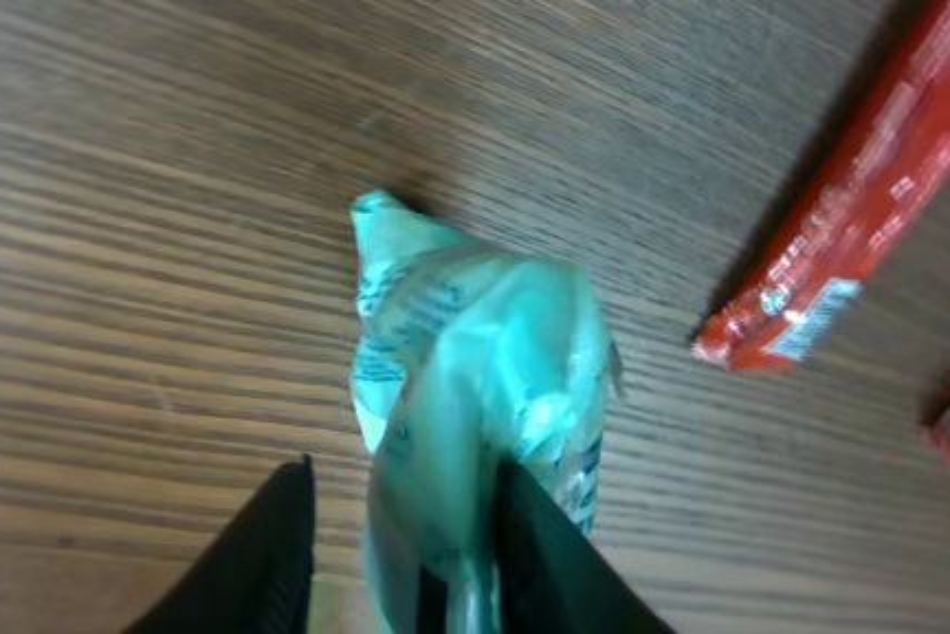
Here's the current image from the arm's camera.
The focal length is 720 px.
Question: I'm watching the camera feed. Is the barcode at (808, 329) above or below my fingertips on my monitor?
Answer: above

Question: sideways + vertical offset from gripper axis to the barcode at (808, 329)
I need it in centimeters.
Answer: right: 11.0, down: 3.2

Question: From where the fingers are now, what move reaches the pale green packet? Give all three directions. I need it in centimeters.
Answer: right: 1.0, up: 2.1, forward: 0.1

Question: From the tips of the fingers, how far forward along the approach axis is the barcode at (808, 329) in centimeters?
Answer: 9.4

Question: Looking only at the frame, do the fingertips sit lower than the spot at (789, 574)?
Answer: no

